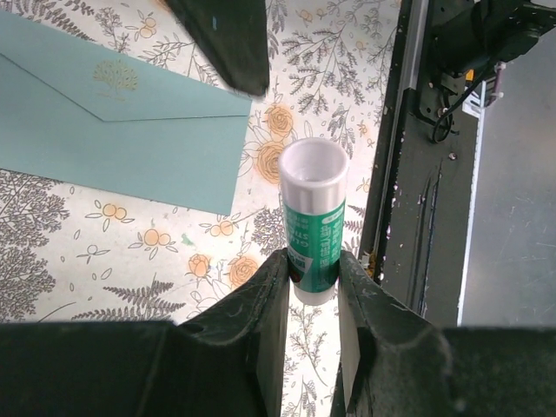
The distance from the teal envelope at (69, 113) to the small white cylinder at (313, 160) is 0.259 m.
The true width of the small white cylinder at (313, 160) is 0.018 m.
Along the camera's viewing axis, the teal envelope at (69, 113) is 0.275 m out.
